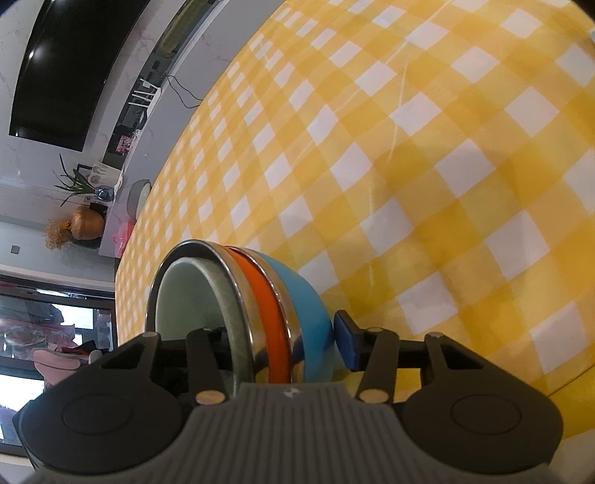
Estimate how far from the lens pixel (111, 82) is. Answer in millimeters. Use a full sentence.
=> In camera coordinates, pixel (111, 82) has a depth of 1315 mm.
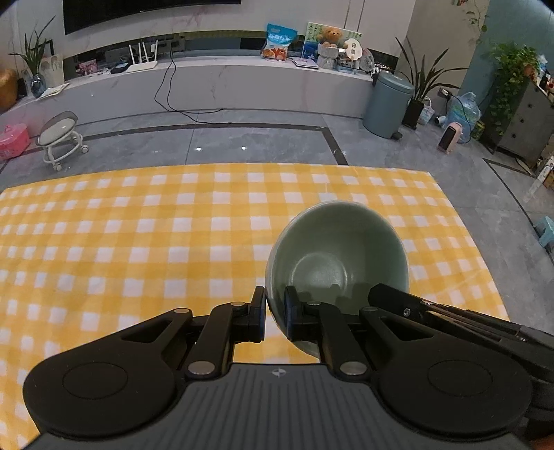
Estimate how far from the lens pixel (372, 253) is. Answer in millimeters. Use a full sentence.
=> In camera coordinates, pixel (372, 253) has a depth of 166 mm.
